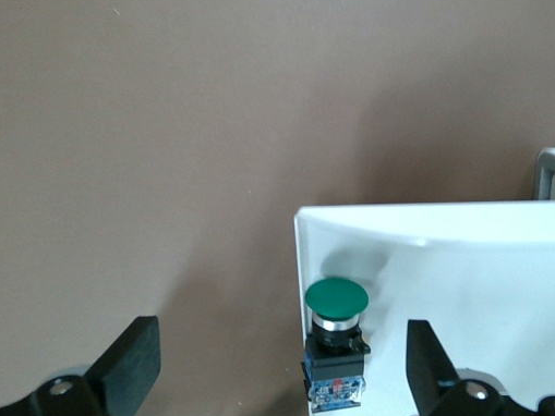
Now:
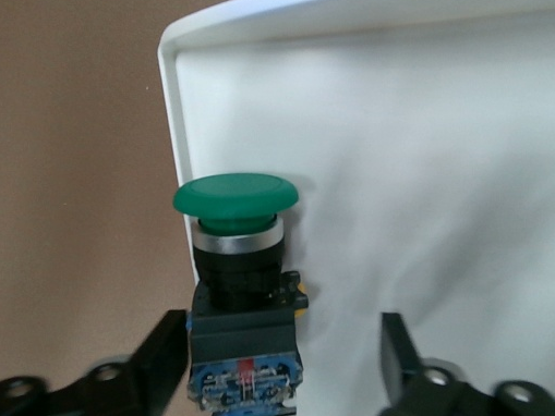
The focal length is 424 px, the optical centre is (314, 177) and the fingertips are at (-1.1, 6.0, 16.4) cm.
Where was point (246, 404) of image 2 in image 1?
[336, 401]
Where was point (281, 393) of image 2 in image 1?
[353, 395]
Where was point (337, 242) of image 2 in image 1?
[385, 312]
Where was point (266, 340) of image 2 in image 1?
[349, 370]
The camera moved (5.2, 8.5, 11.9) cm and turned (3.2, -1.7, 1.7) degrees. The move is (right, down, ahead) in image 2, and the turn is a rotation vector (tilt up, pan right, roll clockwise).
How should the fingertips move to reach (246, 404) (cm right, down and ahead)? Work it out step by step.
Same point in image 1: (336, 401)
Lens distortion: small
Corrected for the turn = (336, 401) rotated by (-3.2, 1.7, -1.7) degrees = (357, 432)
Parallax in x = 357 − 246 = 111 px
Pixels from centre = 357 − 314 = 43 px
Depth = (focal length × move right − pixels from centre × move ahead) / parallax = (424 × 5.2 − 43 × 11.9) / 111 = (2204.8 − 511.7) / 111 = 1693.1 / 111 = 15.3 cm
Right of the camera ≈ -2.5 cm
Down from the camera ≈ 8.4 cm
From the fingertips = (right, down, depth) − fingertips = (-2.5, 8.4, 15.3) − (-1.1, 6.0, 16.4) = (-1.4, 2.4, -1.1) cm
Is that point where the fingertips would close? no
